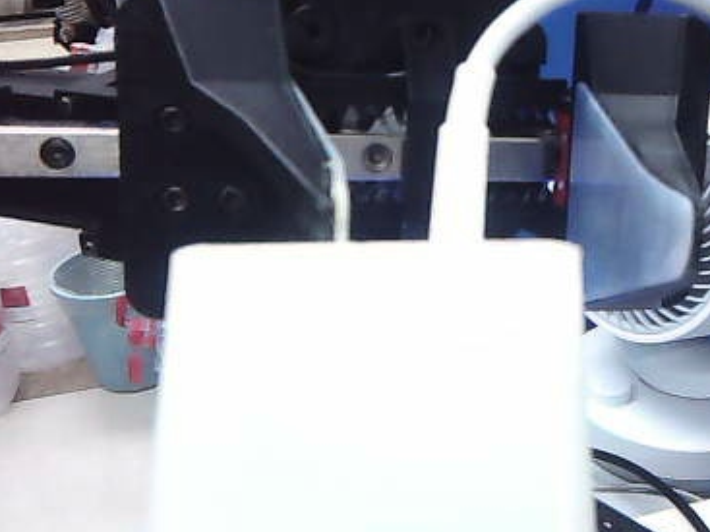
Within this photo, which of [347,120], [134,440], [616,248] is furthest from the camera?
[134,440]

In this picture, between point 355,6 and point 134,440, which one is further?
point 134,440

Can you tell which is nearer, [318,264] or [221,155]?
[318,264]

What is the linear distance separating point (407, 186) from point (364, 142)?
0.014 meters

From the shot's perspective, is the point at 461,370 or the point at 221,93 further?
the point at 221,93

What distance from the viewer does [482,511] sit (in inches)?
3.44

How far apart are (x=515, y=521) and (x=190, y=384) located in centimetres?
3.6

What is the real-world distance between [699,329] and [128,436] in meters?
1.431

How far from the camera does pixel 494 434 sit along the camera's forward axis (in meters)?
0.090

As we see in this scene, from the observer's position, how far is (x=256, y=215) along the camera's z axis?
0.163m

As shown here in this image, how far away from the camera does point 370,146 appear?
0.189 metres

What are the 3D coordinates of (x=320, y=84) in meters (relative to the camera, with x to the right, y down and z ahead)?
(-0.007, -0.039, 0.189)

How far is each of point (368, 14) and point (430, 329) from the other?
10.7cm

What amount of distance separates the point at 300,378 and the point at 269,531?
0.59 inches

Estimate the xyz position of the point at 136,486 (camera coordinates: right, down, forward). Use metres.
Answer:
(-0.396, 0.404, 1.712)

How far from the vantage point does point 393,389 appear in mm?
93

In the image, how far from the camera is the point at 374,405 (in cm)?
9.2

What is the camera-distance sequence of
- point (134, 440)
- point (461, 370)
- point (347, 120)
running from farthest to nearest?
point (134, 440) → point (347, 120) → point (461, 370)

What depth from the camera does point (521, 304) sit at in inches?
3.66

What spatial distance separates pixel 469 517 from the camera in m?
0.087

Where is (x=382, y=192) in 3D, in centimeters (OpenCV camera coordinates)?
(0.6, -1.6, 19.3)

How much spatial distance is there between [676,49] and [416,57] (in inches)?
2.11

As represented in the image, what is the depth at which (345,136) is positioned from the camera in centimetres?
19.0
